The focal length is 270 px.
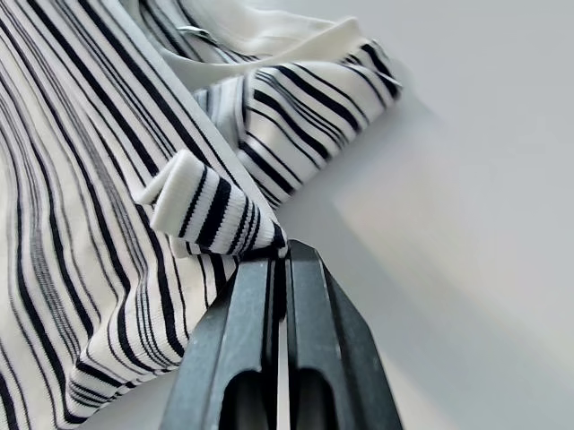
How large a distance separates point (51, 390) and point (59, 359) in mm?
17

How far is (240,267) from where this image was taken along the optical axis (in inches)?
2.85

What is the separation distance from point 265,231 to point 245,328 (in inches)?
1.13

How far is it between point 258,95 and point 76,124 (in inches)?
3.54

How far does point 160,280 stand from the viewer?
108 mm

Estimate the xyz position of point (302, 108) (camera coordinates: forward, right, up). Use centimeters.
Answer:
(11.4, 0.7, 5.1)

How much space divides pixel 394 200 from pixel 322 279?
0.070 m

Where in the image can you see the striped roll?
(216, 213)

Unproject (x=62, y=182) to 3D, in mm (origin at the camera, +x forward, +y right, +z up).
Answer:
(133, -109, 24)

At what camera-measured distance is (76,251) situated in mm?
130

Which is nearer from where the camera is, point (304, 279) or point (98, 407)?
point (304, 279)

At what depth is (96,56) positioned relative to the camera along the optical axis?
124 millimetres

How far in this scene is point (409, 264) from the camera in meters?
0.117

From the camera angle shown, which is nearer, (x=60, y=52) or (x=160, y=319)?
(x=160, y=319)

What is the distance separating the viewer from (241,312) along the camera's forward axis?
6.3 cm

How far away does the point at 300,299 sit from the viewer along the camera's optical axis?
64 millimetres

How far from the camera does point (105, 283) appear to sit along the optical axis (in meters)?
0.125
